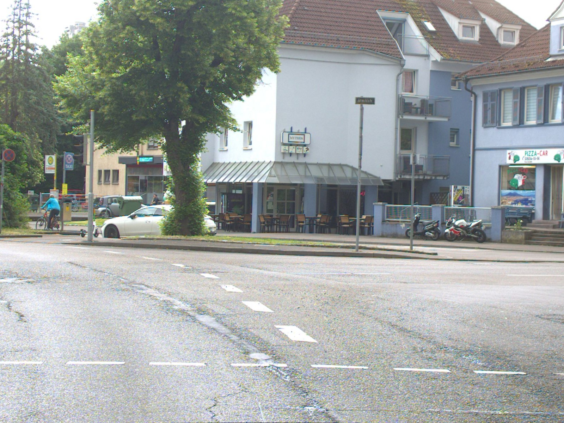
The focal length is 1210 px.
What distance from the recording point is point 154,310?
15179 millimetres

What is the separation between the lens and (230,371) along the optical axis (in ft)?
33.5

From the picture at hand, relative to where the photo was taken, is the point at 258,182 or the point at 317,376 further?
the point at 258,182

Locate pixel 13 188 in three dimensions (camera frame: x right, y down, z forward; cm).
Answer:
(-897, -78, 4022)

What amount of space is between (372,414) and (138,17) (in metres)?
28.3

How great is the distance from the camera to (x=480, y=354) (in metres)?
12.0

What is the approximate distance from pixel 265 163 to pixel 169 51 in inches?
814

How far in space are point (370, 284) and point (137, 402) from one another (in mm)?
13412

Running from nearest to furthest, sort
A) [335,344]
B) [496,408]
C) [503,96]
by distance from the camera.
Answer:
[496,408] → [335,344] → [503,96]

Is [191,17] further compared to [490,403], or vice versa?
[191,17]

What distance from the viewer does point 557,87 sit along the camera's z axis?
50.6 metres

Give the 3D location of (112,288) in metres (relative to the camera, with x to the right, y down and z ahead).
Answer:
(-2.60, 1.17, 18.49)

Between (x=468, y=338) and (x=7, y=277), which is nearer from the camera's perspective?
(x=468, y=338)

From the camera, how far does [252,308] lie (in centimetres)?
1591

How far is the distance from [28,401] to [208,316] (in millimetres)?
6390

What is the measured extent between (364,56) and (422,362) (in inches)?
1881

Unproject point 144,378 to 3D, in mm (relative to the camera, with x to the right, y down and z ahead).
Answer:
(-1107, 1331, 9701)

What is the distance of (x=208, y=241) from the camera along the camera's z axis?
35931mm

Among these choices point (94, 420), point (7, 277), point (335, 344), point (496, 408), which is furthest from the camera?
point (7, 277)

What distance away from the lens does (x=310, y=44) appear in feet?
184

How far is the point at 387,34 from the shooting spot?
59.7 meters

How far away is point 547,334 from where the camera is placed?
47.1 feet

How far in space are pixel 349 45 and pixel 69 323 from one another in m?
45.0
